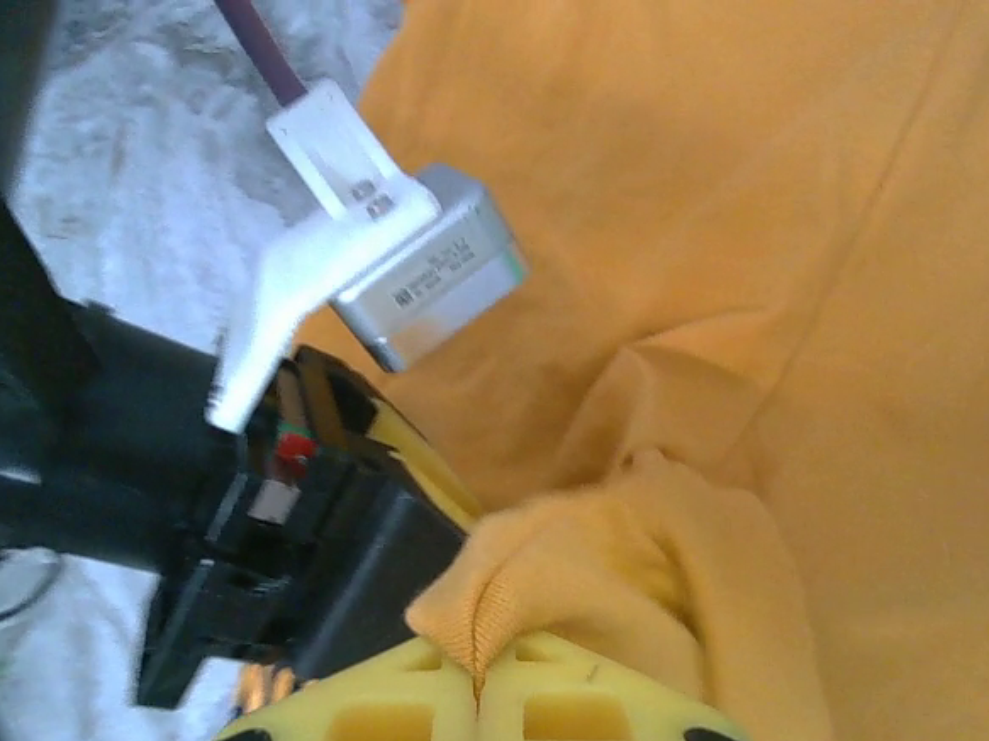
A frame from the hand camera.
side offset from the gripper to the fabric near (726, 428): 9 cm right
